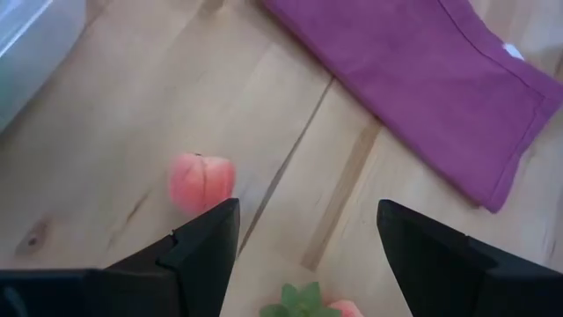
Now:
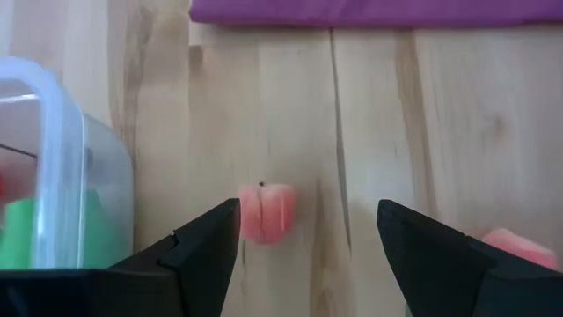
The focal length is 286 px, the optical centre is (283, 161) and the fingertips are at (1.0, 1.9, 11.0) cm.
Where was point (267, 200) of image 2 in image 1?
[212, 171]
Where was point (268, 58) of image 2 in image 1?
[274, 59]
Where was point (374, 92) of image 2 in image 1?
[331, 148]
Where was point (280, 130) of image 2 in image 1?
[244, 122]
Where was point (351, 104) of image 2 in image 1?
[310, 145]
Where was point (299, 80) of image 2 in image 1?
[285, 96]
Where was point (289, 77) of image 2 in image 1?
[279, 88]
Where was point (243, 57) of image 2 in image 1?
[253, 40]
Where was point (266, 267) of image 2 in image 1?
[153, 225]
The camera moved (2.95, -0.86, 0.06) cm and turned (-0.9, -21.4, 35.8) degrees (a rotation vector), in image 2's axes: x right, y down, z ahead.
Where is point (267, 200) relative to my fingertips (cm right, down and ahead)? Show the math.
Match in image 1: (212, 171)
Lens distortion: small
With the camera's turn undone = (212, 171) rotated by (0.9, 21.4, -35.8) degrees = (331, 173)
Parallax in x = 331 − 267 = 64 px
Pixels from centre = 331 − 283 = 48 px
Depth = (focal length × move right − pixels from centre × move ahead) / parallax = (286 × 2.95 − 48 × 0.06) / 64 = (843.7 − 2.88) / 64 = 840.82 / 64 = 13.1 cm
Right of the camera = (x − centre x) × depth / focal length = (267 − 283) × 13.1 / 286 = -0.7 cm
Down from the camera = (y − centre y) × depth / focal length = (200 − 161) × 13.1 / 286 = 1.8 cm
Offset = (right, down, depth) − fingertips = (-0.7, 1.8, 13.1) − (1.0, 1.9, 11.0) = (-1.7, -0.1, 2.1) cm
Is that point where the fingertips would close? no
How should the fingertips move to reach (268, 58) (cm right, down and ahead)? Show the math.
Match in image 1: (274, 59)
Lens distortion: small
With the camera's turn undone = (274, 59) rotated by (0.9, 21.4, -35.8) degrees = (315, 45)
Parallax in x = 315 − 268 = 47 px
Pixels from centre = 315 − 283 = 32 px
Depth = (focal length × move right − pixels from centre × move ahead) / parallax = (286 × 2.95 − 32 × 0.06) / 47 = (843.7 − 1.92) / 47 = 841.78 / 47 = 17.9 cm
Right of the camera = (x − centre x) × depth / focal length = (268 − 283) × 17.9 / 286 = -0.9 cm
Down from the camera = (y − centre y) × depth / focal length = (58 − 161) × 17.9 / 286 = -6.4 cm
Offset = (right, down, depth) − fingertips = (-0.9, -6.4, 17.9) − (1.0, 1.9, 11.0) = (-1.9, -8.3, 6.9) cm
Is that point where the fingertips would close? no
